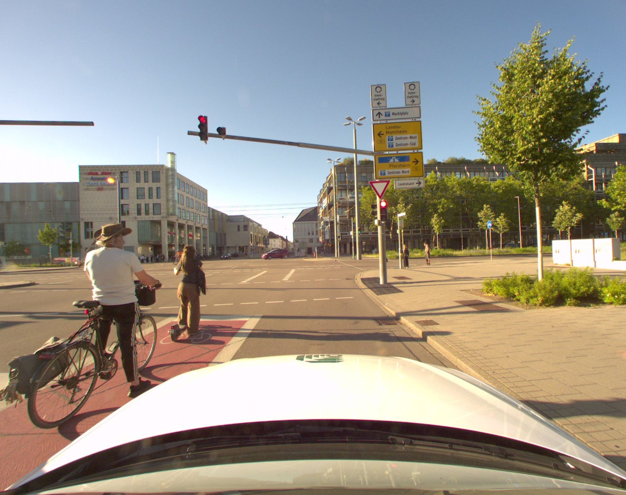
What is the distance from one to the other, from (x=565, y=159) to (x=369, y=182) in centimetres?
595

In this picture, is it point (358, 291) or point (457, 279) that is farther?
point (457, 279)

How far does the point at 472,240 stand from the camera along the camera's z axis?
77.8 m

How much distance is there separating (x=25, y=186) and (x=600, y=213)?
408 ft

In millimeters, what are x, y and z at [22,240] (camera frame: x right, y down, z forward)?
(-60681, -1386, 59866)

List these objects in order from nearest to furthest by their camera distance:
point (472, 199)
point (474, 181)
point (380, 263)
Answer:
1. point (380, 263)
2. point (474, 181)
3. point (472, 199)

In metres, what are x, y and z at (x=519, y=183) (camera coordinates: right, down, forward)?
(5.51, -1.68, 7.51)

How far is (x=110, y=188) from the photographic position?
61.2 meters

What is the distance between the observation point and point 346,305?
24.0ft

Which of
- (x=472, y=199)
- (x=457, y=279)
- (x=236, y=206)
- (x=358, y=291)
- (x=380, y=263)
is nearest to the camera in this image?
(x=358, y=291)

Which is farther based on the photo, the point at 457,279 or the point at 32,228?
the point at 32,228

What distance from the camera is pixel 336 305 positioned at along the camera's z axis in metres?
7.35

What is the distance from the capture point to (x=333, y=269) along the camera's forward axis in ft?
63.1

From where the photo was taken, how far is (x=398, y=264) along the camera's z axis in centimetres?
2316

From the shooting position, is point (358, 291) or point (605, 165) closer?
point (358, 291)

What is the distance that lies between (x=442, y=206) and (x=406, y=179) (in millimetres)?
46885

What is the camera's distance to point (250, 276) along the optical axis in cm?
1612

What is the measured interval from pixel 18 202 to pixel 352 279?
7963 centimetres

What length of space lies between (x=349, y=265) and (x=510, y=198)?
56.8 metres

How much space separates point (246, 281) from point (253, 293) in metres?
3.94

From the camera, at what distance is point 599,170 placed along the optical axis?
69210mm

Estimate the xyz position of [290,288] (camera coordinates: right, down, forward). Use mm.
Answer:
(-856, 1520, 10694)

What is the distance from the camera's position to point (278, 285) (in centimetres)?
1161
